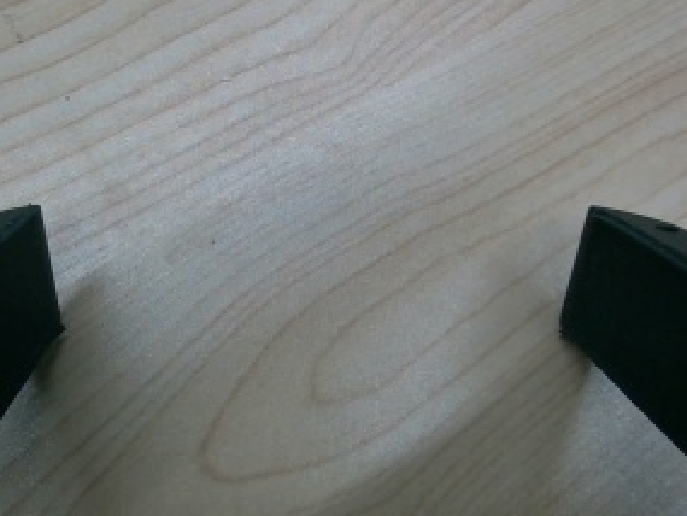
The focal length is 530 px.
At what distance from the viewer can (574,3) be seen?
0.136 metres

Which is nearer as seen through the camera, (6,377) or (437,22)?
(6,377)

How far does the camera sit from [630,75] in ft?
0.427

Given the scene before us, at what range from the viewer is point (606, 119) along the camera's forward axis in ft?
0.410

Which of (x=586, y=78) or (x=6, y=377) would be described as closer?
(x=6, y=377)

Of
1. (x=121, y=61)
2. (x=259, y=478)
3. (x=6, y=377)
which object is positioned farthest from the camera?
(x=121, y=61)

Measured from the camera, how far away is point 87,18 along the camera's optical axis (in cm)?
11.5

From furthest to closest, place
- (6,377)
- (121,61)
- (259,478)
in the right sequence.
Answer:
(121,61)
(259,478)
(6,377)

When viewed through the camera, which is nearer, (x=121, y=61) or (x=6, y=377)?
(x=6, y=377)

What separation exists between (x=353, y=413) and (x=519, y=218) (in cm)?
5.3

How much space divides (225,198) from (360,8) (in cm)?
6.0

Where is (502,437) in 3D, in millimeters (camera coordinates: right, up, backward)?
(28, -32, -99)

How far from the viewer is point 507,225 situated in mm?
113

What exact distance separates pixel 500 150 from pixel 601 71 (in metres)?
0.035

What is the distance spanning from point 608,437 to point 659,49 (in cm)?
9.3

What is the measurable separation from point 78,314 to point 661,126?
13.2 cm

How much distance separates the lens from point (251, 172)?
0.108 metres

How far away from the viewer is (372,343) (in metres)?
0.101

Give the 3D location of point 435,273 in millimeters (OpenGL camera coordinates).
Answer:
(18, -3, -107)

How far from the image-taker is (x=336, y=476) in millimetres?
92

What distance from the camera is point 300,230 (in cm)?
10.5

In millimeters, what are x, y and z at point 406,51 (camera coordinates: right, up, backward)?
(14, 48, -124)

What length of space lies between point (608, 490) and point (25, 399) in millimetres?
105
